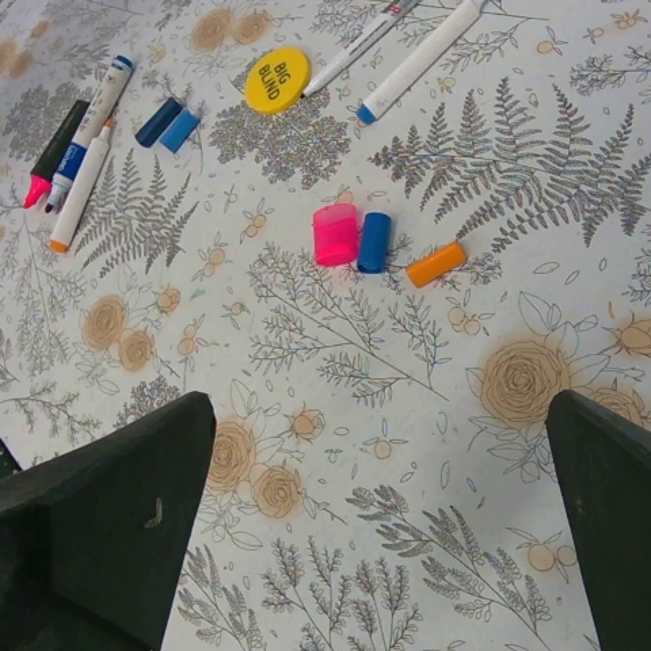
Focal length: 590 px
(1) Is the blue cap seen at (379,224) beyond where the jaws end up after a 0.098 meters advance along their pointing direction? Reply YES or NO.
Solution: YES
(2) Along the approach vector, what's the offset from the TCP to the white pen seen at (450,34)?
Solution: 0.280 meters
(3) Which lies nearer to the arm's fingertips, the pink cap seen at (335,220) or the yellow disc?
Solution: the pink cap
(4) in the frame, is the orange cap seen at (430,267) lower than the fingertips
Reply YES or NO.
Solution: NO
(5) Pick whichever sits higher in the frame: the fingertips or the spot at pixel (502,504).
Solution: the fingertips
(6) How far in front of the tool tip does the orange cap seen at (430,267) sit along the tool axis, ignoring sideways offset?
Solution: 0.139 meters
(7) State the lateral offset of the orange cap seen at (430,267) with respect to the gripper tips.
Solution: right 0.025 meters
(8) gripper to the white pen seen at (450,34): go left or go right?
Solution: right
